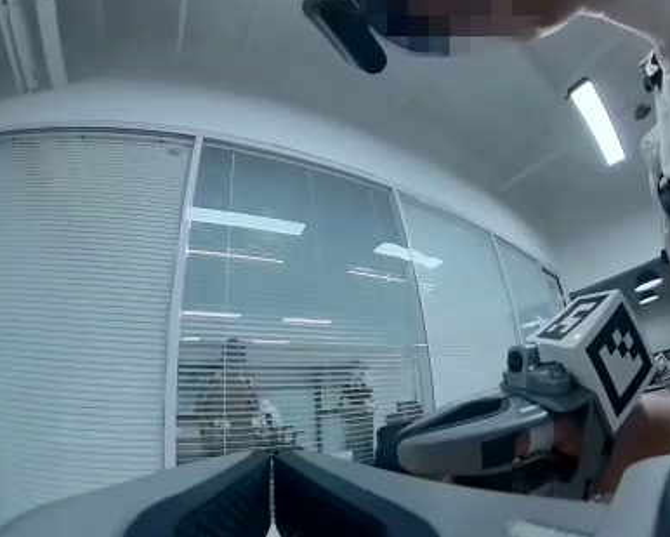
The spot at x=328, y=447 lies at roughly 79 cm from the camera.
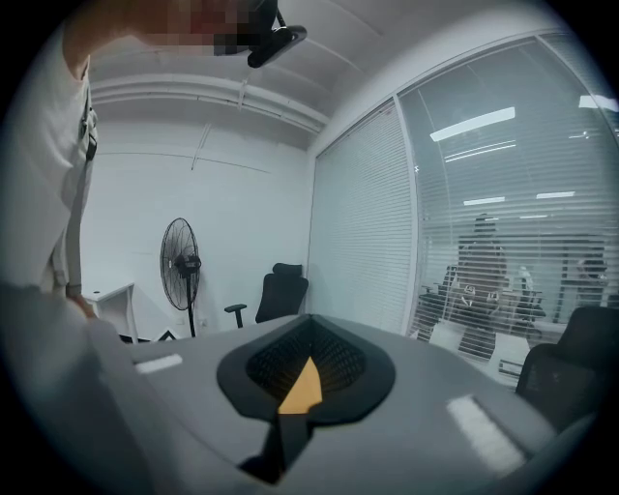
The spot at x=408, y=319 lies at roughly 62 cm from the camera.
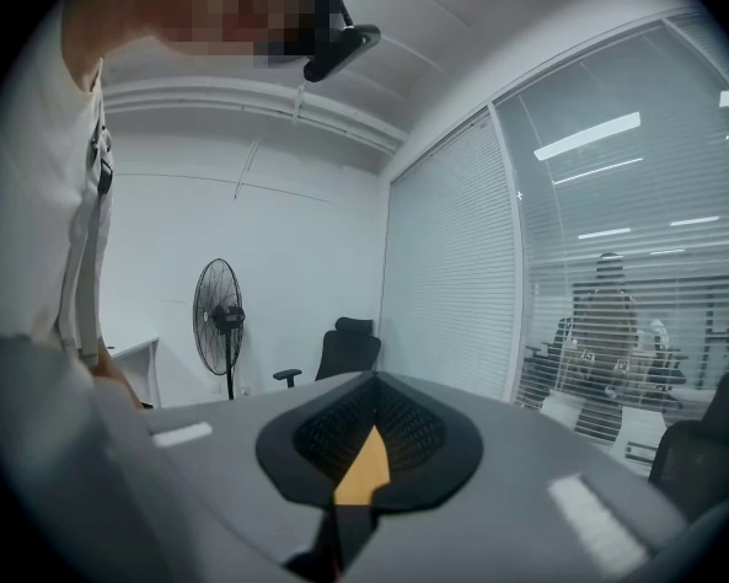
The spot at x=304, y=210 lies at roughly 159 cm from the camera.
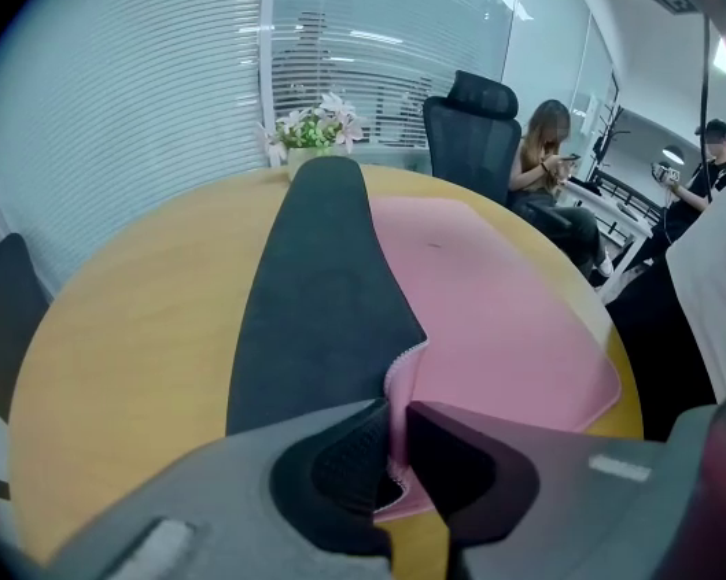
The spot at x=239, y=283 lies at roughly 21 cm from the camera.
